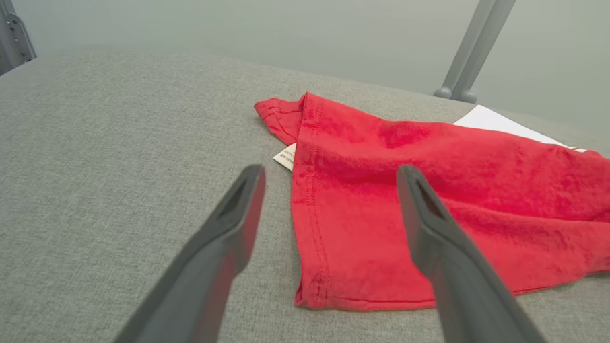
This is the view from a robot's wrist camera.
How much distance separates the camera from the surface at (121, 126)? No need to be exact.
roughly 0.28 m
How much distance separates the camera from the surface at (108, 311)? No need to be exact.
roughly 0.18 m
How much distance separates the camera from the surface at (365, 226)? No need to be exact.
roughly 0.23 m
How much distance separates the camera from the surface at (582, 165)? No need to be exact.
roughly 0.25 m
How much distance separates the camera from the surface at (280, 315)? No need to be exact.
roughly 0.19 m
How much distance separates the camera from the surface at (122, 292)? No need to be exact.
roughly 0.19 m
